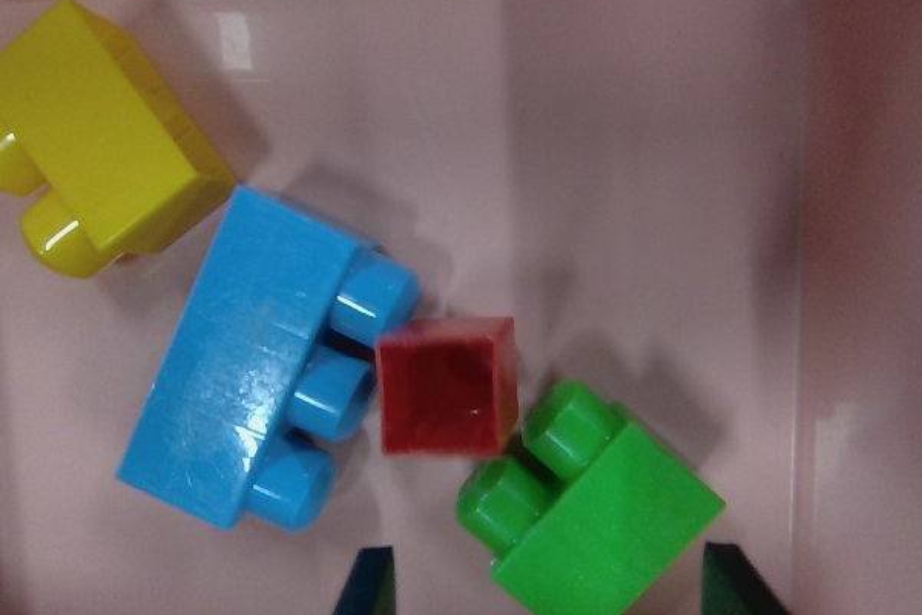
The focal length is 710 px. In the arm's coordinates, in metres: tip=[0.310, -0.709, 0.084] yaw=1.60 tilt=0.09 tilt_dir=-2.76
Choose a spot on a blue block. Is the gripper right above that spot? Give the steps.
Blue block: at (250, 378)
Going straight down, the gripper lands at: (540, 512)
Offset right in the picture ≈ -0.082 m
Offset up in the picture ≈ 0.041 m
Picture right, in the arm's axes = (cos(yaw), sin(yaw)) = (cos(1.60), sin(1.60)) = (-0.029, 1.000)
Picture up, in the arm's axes = (-sin(yaw), cos(yaw)) = (-1.000, -0.029)
Move = offset right × picture right + offset up × picture up = -0.082 × (-0.029, 1.000) + 0.041 × (-1.000, -0.029) = (-0.039, -0.083) m
Goal = tip + move = (0.310, -0.709) + (-0.039, -0.083) = (0.271, -0.792) m
Length of the move = √((-0.039)² + (-0.083)²) = 0.092 m
Lined up (within 0.02 m)? 0.092 ≥ 0.02, so no
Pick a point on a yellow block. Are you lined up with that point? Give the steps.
Yellow block: at (94, 128)
Going straight down, the gripper lands at: (540, 512)
Offset right in the picture ≈ -0.124 m
Offset up in the picture ≈ 0.115 m
Picture right, in the arm's axes = (cos(yaw), sin(yaw)) = (cos(1.60), sin(1.60)) = (-0.029, 1.000)
Picture up, in the arm's axes = (-sin(yaw), cos(yaw)) = (-1.000, -0.029)
Move = offset right × picture right + offset up × picture up = -0.124 × (-0.029, 1.000) + 0.115 × (-1.000, -0.029) = (-0.111, -0.127) m
Goal = tip + move = (0.310, -0.709) + (-0.111, -0.127) = (0.199, -0.836) m
Length of the move = √((-0.111)² + (-0.127)²) = 0.169 m
Lined up (within 0.02 m)? 0.169 ≥ 0.02, so no
